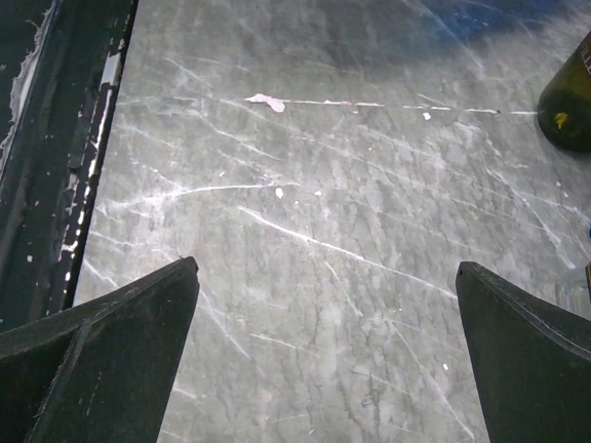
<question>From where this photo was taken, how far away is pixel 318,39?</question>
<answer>~15.6 in.</answer>
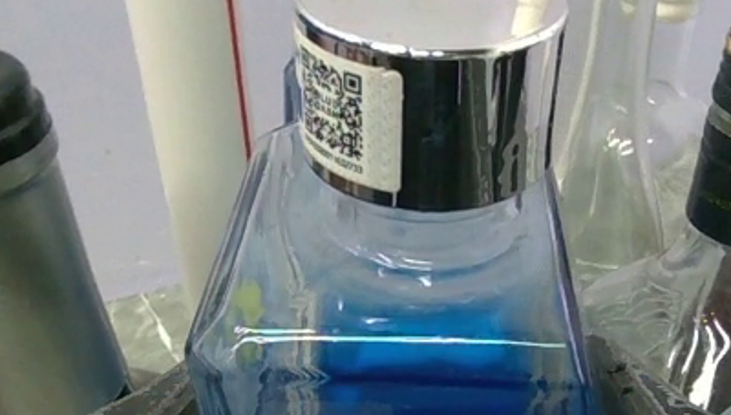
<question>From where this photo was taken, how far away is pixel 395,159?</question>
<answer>~3.9 in.</answer>
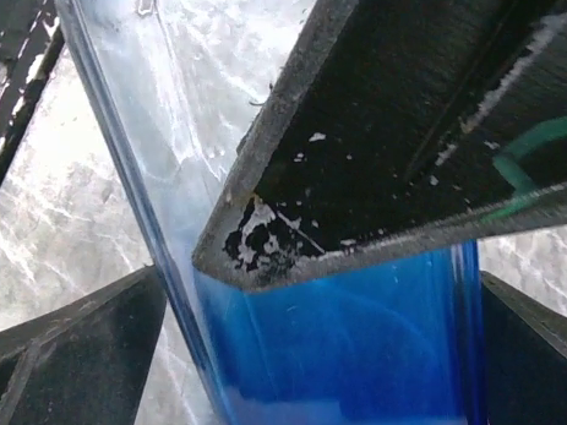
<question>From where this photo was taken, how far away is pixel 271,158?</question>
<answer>~3.0 in.</answer>
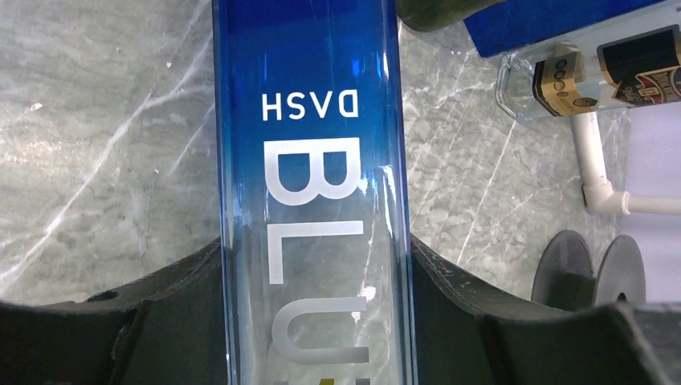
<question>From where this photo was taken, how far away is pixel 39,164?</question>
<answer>~6.1 in.</answer>
